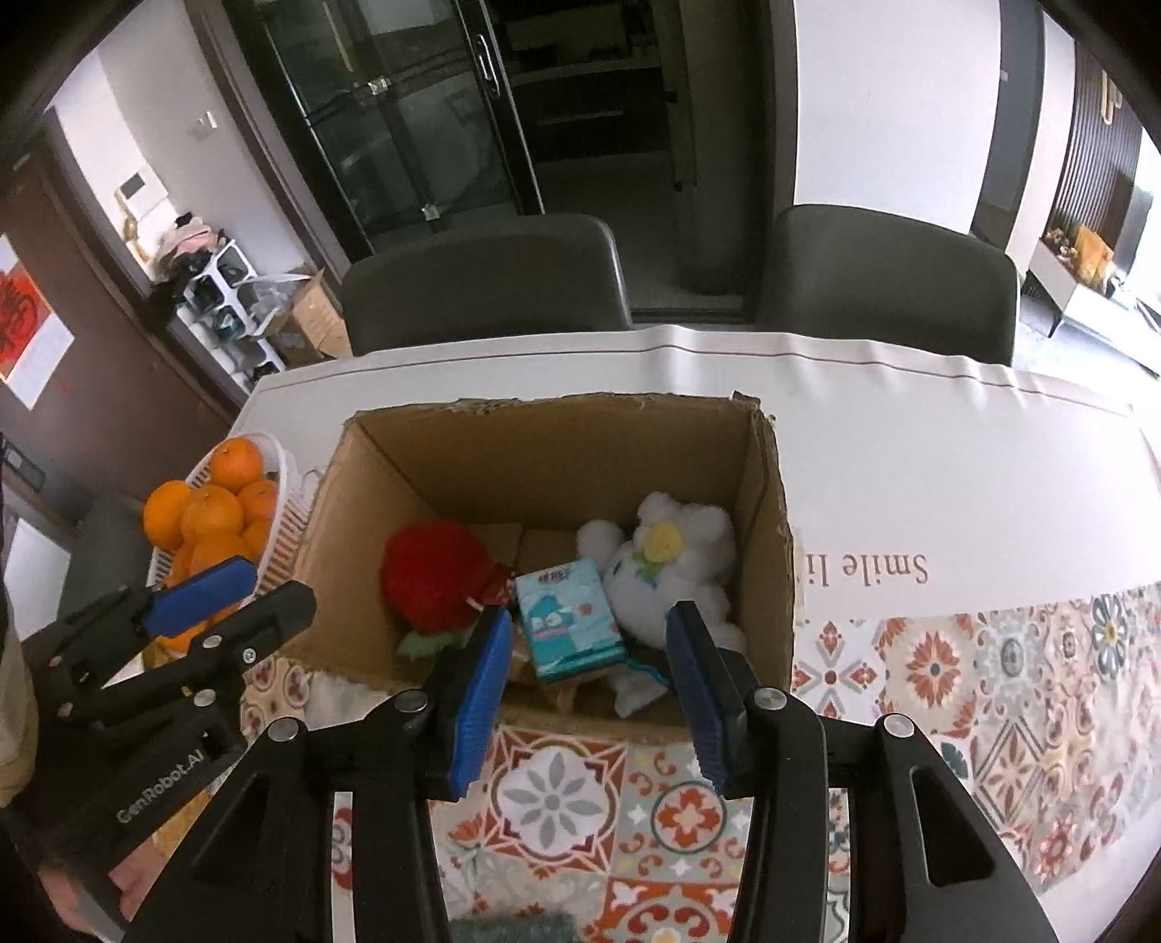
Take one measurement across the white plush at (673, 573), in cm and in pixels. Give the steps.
Real span ≈ 7.8 cm
Edges: (602, 581), (731, 568)
Span in pixels = sqrt((731 - 602)^2 + (581 - 568)^2) = 130 px
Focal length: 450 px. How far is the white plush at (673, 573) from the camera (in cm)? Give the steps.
Depth = focal length * real span / span in pixels = 450 * 7.8 / 130 = 27.0 cm
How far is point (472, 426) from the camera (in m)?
0.237
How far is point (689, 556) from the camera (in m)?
0.244
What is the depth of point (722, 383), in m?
0.400
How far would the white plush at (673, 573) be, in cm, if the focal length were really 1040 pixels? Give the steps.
Depth = focal length * real span / span in pixels = 1040 * 7.8 / 130 = 62.4 cm
